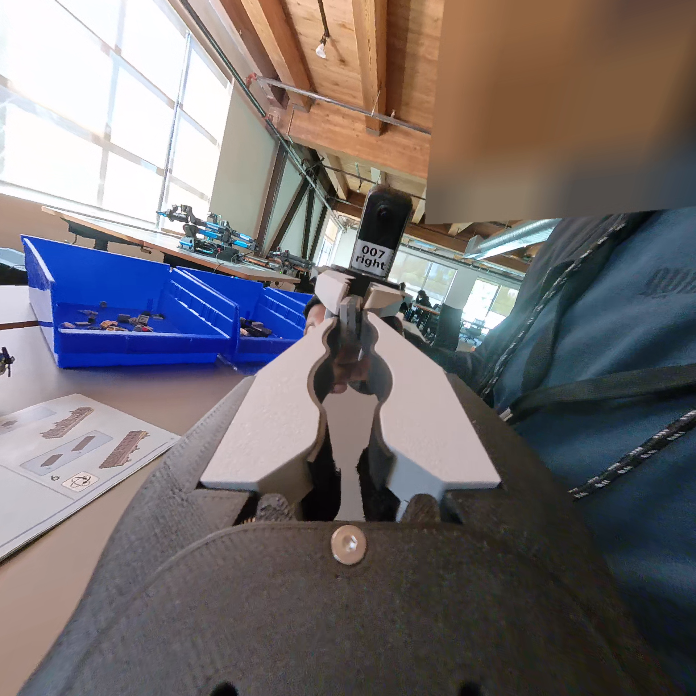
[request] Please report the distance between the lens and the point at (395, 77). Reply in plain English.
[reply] Maybe 12.0 ft.
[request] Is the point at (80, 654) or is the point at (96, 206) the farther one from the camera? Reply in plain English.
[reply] The point at (96, 206) is the farther one.
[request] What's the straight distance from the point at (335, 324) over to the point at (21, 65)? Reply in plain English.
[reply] About 11.2 ft, straight-line.
